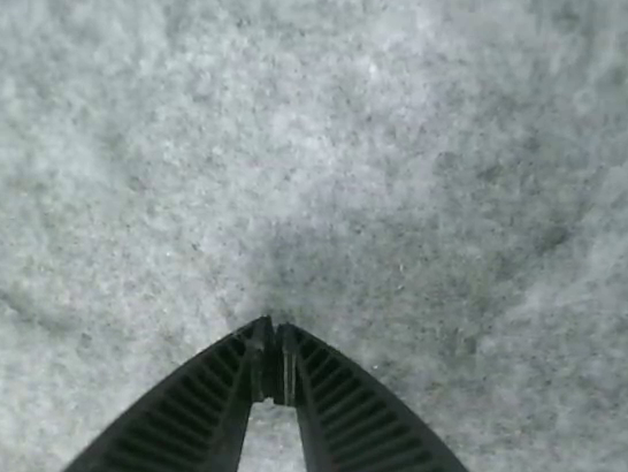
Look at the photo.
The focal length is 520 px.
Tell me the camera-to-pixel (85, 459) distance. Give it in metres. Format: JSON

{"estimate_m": 0.079}

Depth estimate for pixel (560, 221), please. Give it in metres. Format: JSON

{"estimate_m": 0.123}

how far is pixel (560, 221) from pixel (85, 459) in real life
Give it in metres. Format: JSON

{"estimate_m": 0.110}

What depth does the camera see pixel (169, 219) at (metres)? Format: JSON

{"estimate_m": 0.124}

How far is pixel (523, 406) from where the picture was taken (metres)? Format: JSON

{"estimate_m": 0.126}

